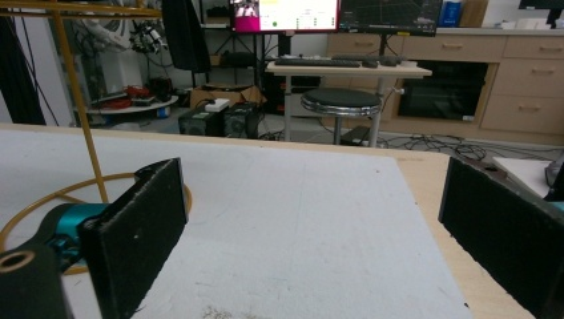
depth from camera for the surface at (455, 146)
approximately 224.0 centimeters

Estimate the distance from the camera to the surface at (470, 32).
approximately 209.8 centimeters

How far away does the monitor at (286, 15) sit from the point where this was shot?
approximately 160.2 centimeters

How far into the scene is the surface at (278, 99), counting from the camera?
approximately 291.3 centimeters

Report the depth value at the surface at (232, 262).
approximately 22.5 centimeters

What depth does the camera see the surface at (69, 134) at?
approximately 48.3 centimeters

